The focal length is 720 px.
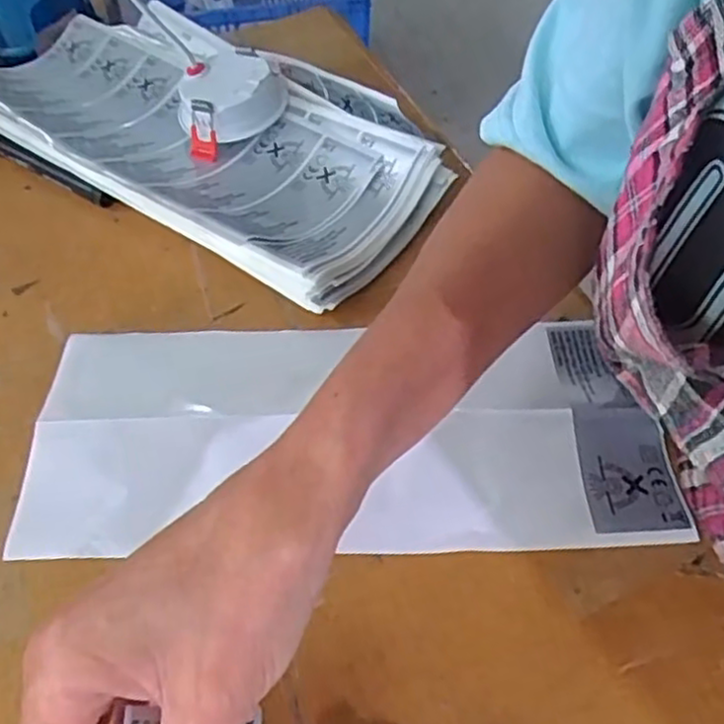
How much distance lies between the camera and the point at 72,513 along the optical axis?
1.041ft

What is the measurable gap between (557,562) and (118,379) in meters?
0.224

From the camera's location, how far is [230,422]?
13.50 inches

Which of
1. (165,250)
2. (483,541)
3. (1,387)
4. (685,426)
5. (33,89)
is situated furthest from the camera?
(33,89)

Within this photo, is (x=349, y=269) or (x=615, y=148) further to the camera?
(x=349, y=269)

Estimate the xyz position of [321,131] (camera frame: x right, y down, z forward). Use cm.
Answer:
(-2.6, -14.7, 45.3)

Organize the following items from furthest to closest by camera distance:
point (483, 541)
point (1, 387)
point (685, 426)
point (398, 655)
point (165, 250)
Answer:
point (165, 250)
point (1, 387)
point (483, 541)
point (398, 655)
point (685, 426)

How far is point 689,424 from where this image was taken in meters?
0.258

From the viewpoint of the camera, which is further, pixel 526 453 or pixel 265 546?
pixel 526 453

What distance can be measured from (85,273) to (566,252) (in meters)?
0.273

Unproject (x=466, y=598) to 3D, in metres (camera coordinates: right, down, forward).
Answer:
(0.043, 0.096, 0.304)

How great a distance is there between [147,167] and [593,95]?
0.269 metres

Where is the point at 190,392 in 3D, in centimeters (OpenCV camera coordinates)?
(-8.5, 1.5, 35.4)

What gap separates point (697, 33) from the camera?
0.212m

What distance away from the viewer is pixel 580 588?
1.002 feet

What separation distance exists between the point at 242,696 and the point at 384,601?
12.0cm

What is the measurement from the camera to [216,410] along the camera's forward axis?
1.135ft

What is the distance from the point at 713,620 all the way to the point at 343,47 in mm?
492

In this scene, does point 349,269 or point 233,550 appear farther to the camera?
point 349,269

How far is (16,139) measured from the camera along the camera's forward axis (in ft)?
1.573

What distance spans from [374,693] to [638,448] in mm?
161

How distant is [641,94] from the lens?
25.6 cm

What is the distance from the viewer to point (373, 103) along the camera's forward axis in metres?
0.449
